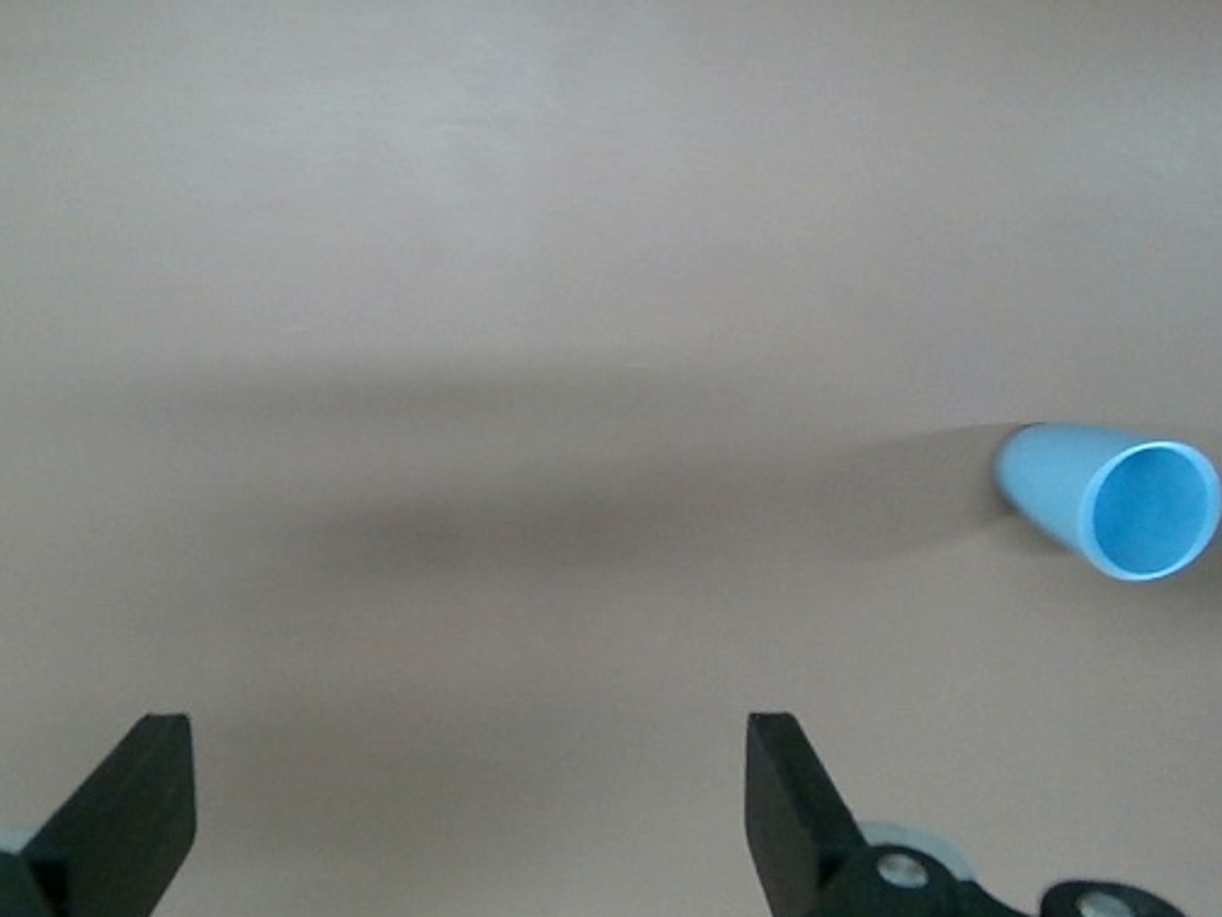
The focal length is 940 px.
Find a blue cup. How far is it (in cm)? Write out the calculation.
Position in the image: (1131, 500)
Edge pixels: (1092, 561), (1119, 433)
Span in the image = √((1119 − 1092)² + (561 − 433)²) = 131 px
Physical span ≈ 7.3 cm
Depth = focal length × physical span / span in the image = 940 × 7.3 / 131 = 52.4 cm
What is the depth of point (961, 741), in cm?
63.5
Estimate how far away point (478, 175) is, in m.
0.532
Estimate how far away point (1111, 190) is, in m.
0.569
